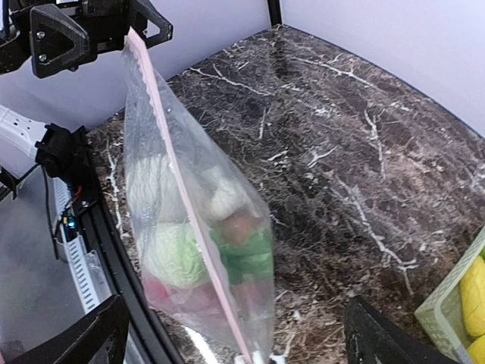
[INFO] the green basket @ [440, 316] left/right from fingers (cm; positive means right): 23
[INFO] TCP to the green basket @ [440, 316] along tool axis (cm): 5
